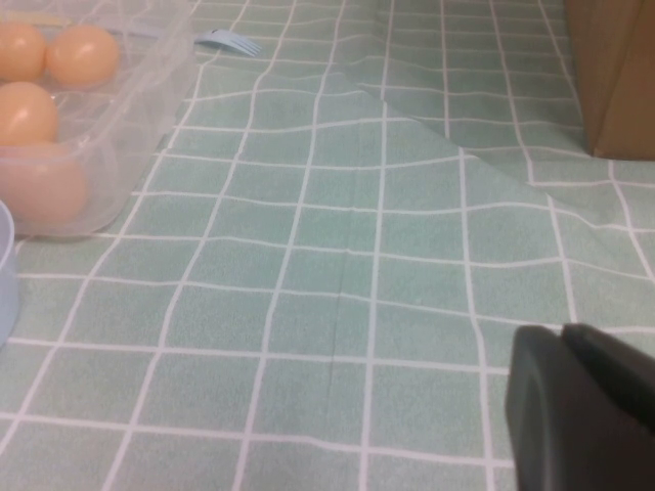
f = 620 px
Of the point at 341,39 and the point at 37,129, the point at 37,129 is higher.
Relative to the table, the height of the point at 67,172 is five centimetres.
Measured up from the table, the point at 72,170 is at five centimetres.
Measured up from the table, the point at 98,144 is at five centimetres.
